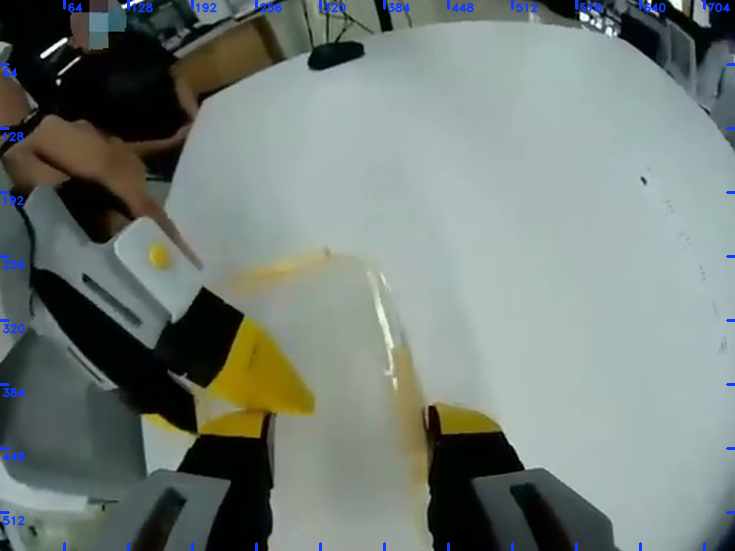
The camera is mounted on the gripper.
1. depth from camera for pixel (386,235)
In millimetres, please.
233 millimetres
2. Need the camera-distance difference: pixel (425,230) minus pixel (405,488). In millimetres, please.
75 millimetres
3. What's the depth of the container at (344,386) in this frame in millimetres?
191 millimetres
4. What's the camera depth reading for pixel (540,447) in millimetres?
144 millimetres
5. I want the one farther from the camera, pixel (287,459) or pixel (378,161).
pixel (378,161)
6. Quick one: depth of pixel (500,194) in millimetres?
228 millimetres
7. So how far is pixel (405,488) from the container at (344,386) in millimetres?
86 millimetres
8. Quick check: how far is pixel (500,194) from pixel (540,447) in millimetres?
204 millimetres
